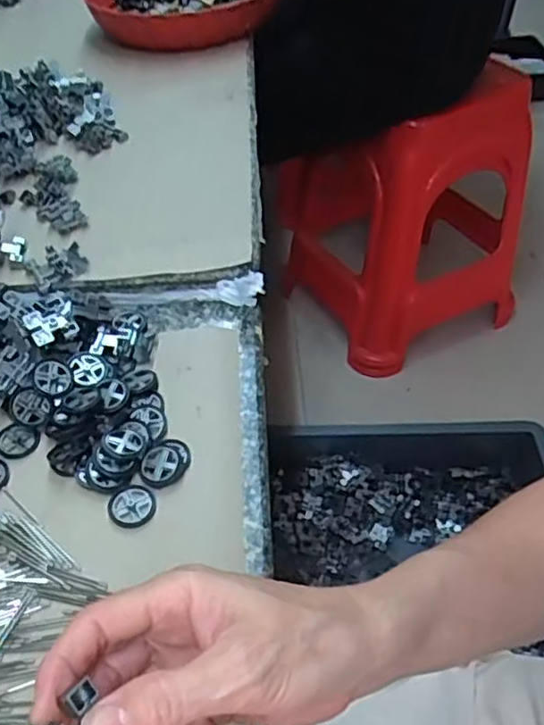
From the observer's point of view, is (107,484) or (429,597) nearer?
(429,597)

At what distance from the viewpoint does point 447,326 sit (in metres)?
1.451

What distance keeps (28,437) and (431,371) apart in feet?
3.738

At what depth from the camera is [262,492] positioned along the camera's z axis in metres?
0.398

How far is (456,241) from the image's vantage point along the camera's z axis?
163.1cm

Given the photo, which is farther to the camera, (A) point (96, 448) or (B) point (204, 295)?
(B) point (204, 295)

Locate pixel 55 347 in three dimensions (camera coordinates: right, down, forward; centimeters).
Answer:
(-15.3, -1.0, 47.1)

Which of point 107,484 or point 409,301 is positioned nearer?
point 107,484

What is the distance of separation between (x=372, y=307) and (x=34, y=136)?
842 millimetres

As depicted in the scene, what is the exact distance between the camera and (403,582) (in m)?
0.281

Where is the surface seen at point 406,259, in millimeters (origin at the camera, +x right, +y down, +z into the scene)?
(249, -188, 1317)

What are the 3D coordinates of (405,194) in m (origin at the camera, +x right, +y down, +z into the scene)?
(0.225, -0.285, 1.220)

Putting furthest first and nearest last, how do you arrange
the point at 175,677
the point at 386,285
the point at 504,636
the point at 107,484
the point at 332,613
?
the point at 386,285 → the point at 107,484 → the point at 504,636 → the point at 332,613 → the point at 175,677

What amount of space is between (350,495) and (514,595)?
2.352 ft

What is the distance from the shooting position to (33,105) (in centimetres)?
65.5

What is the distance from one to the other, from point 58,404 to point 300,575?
0.617 meters

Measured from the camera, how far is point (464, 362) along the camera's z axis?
1.489 meters

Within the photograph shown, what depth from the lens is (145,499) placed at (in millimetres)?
389

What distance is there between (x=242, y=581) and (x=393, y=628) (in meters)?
0.062

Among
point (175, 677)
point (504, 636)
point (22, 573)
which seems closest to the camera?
point (175, 677)

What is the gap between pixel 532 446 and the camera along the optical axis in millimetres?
1050

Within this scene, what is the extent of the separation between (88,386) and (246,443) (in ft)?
0.364

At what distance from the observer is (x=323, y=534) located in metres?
0.994
